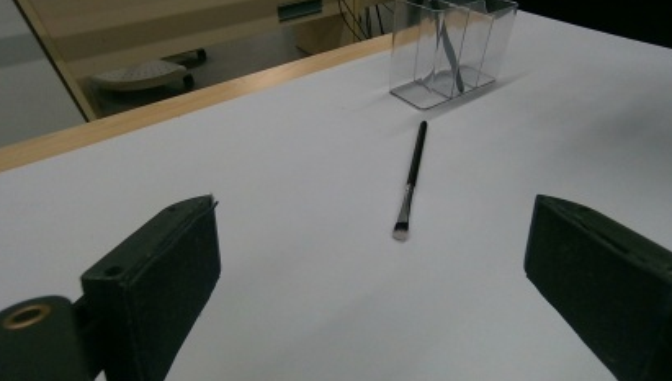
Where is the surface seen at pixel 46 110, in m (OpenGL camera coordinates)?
(-0.952, 0.264, -1.156)

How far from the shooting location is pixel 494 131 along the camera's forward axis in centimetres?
34.6

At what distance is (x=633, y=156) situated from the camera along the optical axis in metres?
0.311

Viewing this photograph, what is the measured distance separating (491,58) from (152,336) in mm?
425

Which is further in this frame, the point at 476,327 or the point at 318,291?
the point at 318,291

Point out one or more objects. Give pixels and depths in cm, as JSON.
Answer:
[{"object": "brush", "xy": [412, 179], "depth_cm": 28.9}]

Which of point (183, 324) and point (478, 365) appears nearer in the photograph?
point (183, 324)

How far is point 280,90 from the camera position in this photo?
424mm

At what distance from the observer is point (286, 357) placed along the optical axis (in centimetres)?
19.1

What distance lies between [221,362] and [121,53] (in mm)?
1362

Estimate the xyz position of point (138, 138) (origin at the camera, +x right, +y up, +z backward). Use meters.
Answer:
(-0.201, 0.053, -0.358)

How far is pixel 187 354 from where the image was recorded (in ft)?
0.637

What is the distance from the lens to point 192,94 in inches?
18.59

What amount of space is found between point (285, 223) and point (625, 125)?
0.344 meters

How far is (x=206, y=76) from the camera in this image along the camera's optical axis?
1.896 m

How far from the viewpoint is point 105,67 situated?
1.217 meters

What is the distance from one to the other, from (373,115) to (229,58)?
1953 mm

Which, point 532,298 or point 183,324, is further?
point 532,298
